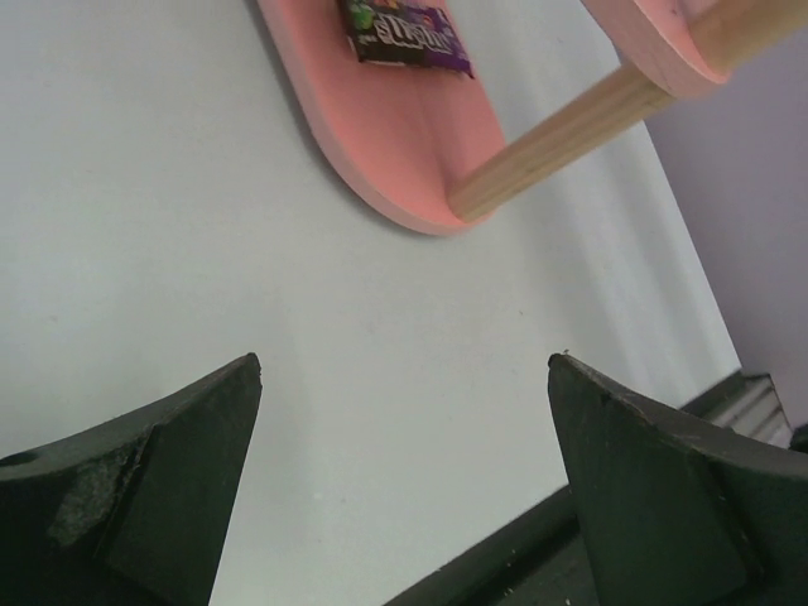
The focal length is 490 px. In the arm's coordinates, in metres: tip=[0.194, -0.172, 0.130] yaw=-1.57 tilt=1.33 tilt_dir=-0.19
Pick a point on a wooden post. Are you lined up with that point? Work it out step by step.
Wooden post: pixel (734, 30)
Where the gripper would land if lowered vertically: (253, 421)
Offset right in the image ≈ 0.120 m
Offset up in the image ≈ 0.149 m
Image right, in the arm's axes = (cos(yaw), sin(yaw)) = (cos(-1.57), sin(-1.57)) = (0.001, -1.000)
Image up, in the arm's axes = (-sin(yaw), cos(yaw)) = (1.000, 0.001)
Move = offset right × image right + offset up × image up = 0.120 × (0.001, -1.000) + 0.149 × (1.000, 0.001) = (0.149, -0.120) m
Goal = tip + move = (0.194, -0.172) + (0.149, -0.120) = (0.343, -0.292) m
Distance to move = √(0.149² + (-0.120)²) = 0.191 m
Lined up (within 0.02 m)? 0.191 ≥ 0.02, so no
